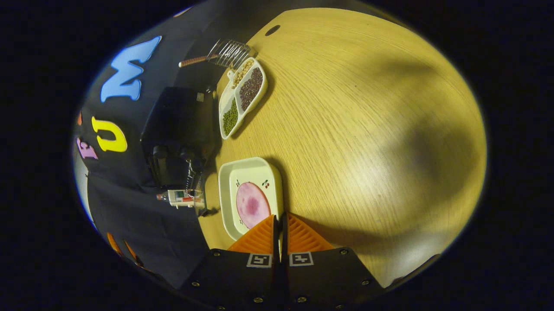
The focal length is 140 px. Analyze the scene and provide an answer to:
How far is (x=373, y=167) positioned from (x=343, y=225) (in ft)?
0.20

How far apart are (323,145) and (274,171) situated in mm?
58

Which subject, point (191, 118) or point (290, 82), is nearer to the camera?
point (290, 82)

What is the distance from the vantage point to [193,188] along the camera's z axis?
44.6 centimetres

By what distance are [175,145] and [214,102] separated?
0.24 meters

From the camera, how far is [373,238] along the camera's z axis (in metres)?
0.07

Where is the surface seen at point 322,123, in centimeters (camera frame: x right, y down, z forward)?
(3.9, -3.5, 11.4)

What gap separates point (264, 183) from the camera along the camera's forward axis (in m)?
0.17

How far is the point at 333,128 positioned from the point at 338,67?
0.07 metres

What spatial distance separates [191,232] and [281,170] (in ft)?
5.06

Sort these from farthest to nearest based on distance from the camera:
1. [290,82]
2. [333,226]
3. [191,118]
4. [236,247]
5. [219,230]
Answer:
[219,230], [191,118], [290,82], [333,226], [236,247]

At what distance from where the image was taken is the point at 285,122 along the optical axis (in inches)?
5.85

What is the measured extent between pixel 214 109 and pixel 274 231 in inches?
16.19

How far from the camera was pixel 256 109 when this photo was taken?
0.634 feet

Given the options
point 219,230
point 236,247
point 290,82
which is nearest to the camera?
point 236,247

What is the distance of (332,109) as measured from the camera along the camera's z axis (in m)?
0.11

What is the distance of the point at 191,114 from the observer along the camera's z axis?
0.28 metres

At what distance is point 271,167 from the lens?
0.466ft

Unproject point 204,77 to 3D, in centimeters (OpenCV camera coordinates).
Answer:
(-26.5, -33.3, 36.7)

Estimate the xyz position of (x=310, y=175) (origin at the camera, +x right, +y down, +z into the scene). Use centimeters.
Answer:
(3.0, 1.8, 12.4)

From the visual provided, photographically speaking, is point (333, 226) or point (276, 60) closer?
point (333, 226)

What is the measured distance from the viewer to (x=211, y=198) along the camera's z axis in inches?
14.71

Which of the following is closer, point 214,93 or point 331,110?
point 331,110
